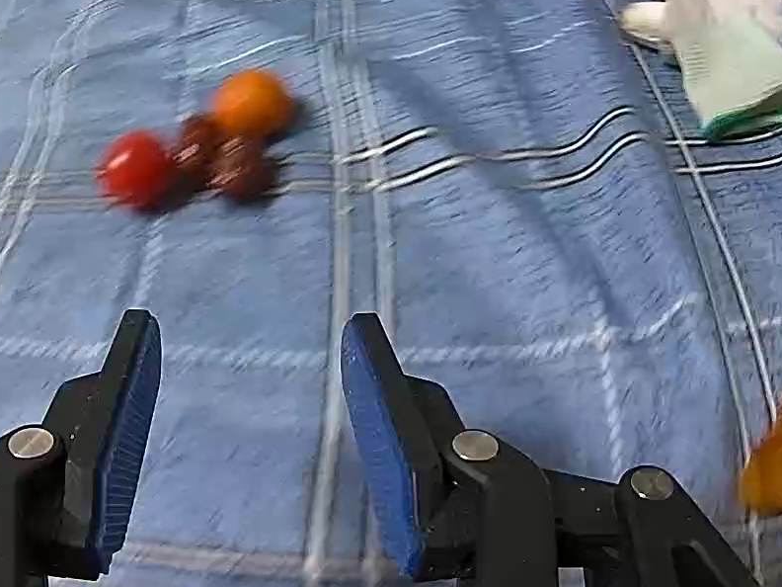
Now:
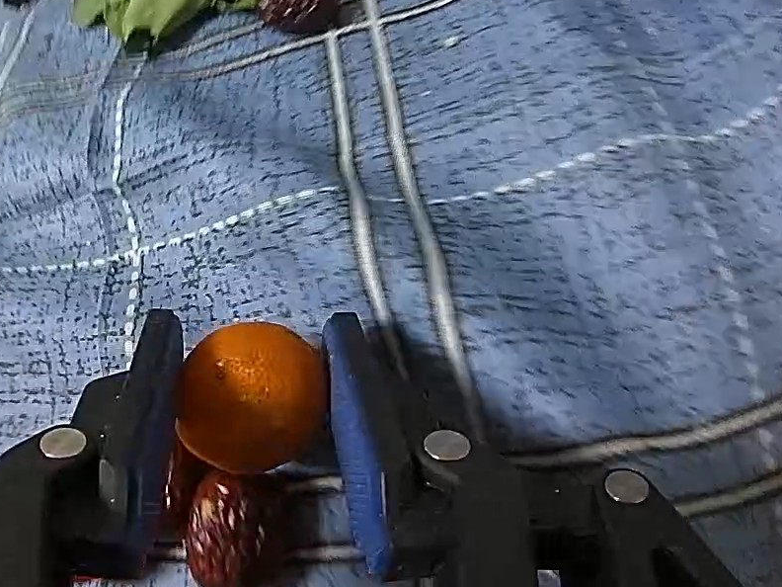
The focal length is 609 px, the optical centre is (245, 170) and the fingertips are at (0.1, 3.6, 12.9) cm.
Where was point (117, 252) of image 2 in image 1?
[187, 66]
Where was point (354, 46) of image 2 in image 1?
out of view
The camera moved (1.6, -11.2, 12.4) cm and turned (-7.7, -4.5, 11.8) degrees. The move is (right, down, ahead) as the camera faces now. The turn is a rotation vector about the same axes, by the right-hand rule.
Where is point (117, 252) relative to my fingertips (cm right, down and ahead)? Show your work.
Same point in image 1: (187, 66)
Lens distortion: small
With the camera's turn undone = (187, 66) rotated by (7.7, 4.5, -11.8) degrees = (205, -10)
Disparity in y = -10 - 252 = -262 px
Pixels from centre = -10 - 170 = -180 px
Depth = (focal length * move down - pixels from centre * move ahead) / disparity = (609 * (-11.2) - (-180) * 12.4) / (-262) = (-6820.8 - (-2232)) / (-262) = -4588.8 / (-262) = 17.5 cm
Right of the camera = (x - centre x) * depth / focal length = (117 - 245) * 17.5 / 609 = -3.7 cm
Down from the camera = (y - centre y) * depth / focal length = (252 - 170) * 17.5 / 609 = 2.4 cm
From the fingertips = (right, down, depth) - fingertips = (-3.7, 2.4, 17.5) - (0.1, 3.6, 12.9) = (-3.8, -1.2, 4.6) cm
Between the fingers? no
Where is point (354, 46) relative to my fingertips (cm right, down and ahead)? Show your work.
Same point in image 1: out of view, so can't triangulate
Depth: about 18.5 cm
Right of the camera: about 3.4 cm
Down from the camera: about -3.9 cm
From the fingertips = (right, down, depth) - fingertips = (3.4, -3.9, 18.5) - (0.1, 3.6, 12.9) = (3.3, -7.5, 5.6) cm
Between the fingers? no
